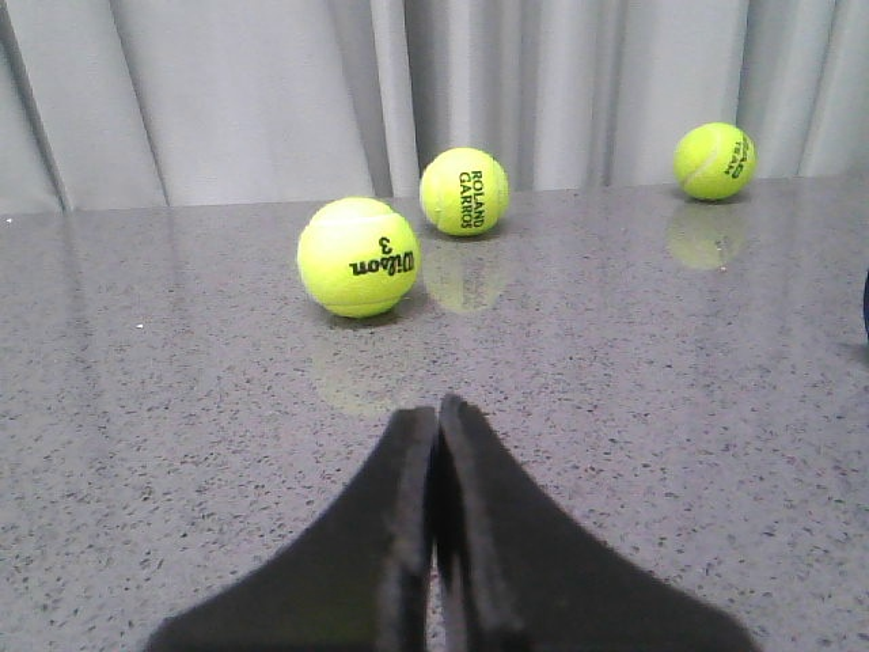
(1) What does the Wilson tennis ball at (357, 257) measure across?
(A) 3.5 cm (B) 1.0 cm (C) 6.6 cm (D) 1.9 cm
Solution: (C)
